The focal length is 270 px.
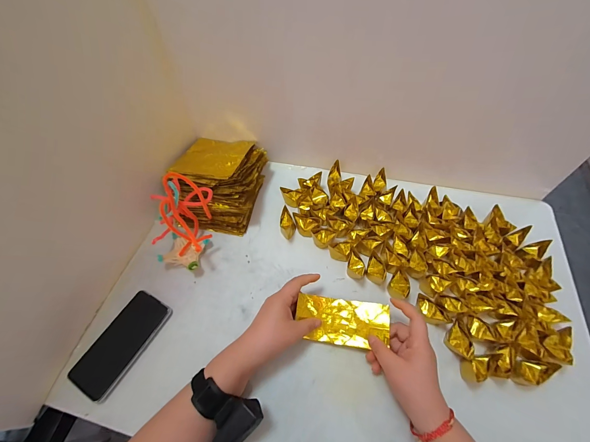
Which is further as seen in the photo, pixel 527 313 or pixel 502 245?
pixel 502 245

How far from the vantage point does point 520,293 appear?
0.445 m

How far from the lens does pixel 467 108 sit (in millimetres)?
595

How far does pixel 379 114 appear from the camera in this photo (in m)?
0.687

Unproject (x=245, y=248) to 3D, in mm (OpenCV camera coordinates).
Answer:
(-100, 56, 541)

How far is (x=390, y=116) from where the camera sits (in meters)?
0.681

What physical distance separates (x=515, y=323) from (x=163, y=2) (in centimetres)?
76.6

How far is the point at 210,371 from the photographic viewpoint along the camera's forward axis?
1.201 ft

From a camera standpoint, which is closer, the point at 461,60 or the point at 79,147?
the point at 79,147

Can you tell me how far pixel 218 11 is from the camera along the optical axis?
0.523 m

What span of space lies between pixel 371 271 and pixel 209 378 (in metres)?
0.306

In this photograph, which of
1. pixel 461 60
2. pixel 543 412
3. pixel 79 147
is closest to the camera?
pixel 79 147

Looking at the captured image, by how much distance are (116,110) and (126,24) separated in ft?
0.438

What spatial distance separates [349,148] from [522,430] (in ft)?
2.041

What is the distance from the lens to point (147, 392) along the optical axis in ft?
1.385

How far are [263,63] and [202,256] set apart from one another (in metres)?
0.458

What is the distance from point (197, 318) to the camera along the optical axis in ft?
1.555

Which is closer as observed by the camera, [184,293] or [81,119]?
[81,119]

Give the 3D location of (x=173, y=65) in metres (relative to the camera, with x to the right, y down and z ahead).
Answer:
(-0.225, -0.289, 0.498)

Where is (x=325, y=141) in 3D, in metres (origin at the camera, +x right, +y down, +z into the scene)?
(0.083, -0.215, 0.728)

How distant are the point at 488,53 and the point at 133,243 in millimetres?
806

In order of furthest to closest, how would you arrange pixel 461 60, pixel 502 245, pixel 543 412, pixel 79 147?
pixel 461 60 → pixel 502 245 → pixel 543 412 → pixel 79 147

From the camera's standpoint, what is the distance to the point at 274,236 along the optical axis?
0.549 meters
